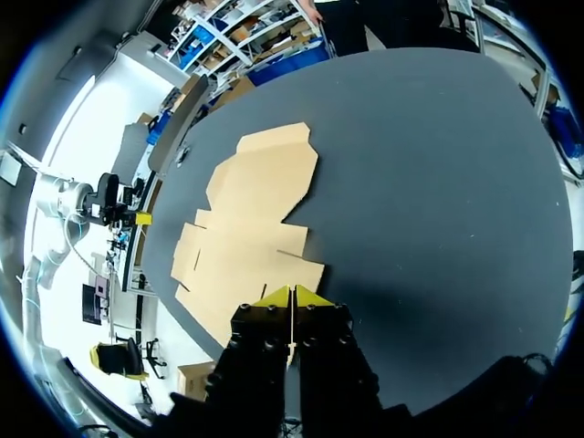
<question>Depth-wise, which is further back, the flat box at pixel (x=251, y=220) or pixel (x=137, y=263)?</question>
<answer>pixel (x=137, y=263)</answer>
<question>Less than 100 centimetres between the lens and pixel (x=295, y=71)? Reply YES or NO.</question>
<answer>YES</answer>
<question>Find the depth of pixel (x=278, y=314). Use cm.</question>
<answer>7.8 centimetres</answer>
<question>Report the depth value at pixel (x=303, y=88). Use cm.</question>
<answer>36.2 centimetres</answer>
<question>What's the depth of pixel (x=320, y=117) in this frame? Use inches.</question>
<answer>11.8 inches</answer>
